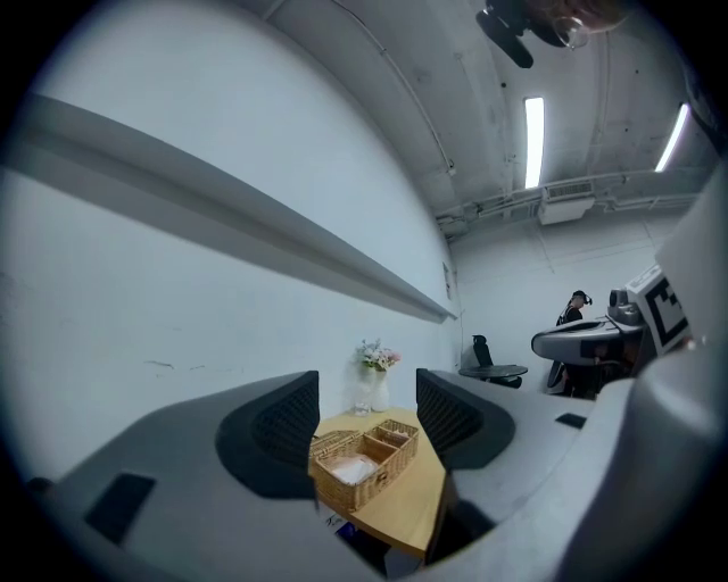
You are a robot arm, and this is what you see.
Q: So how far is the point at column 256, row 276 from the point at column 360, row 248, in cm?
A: 43.5 centimeters.
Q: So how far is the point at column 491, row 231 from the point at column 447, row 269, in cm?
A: 147.0 centimeters.
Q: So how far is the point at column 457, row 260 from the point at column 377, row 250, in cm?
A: 290.9 centimeters.
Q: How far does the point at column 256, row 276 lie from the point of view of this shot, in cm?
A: 52.5 centimeters.
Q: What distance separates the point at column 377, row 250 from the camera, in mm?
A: 872 millimeters.
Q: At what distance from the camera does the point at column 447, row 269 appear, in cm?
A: 261.5 centimeters.
